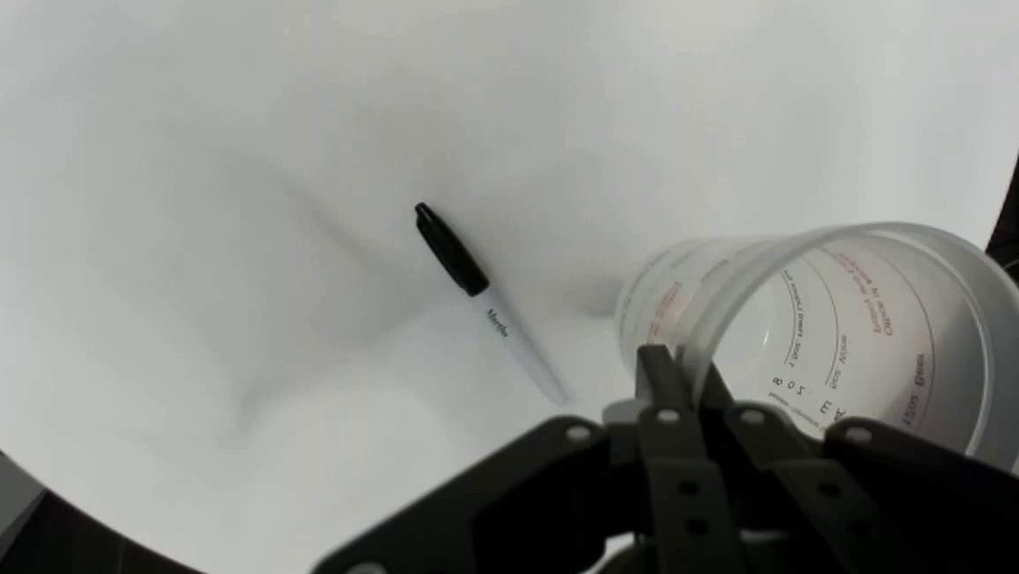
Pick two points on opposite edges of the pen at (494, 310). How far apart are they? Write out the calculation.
Real size ≈ 14.2 cm
Opposite edges: (416, 206), (564, 403)
Size in pixels = √((564 − 416)² + (403 − 206)²) = 246 px
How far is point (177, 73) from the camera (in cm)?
29.4
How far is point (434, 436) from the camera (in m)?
0.382
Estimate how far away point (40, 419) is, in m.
0.348
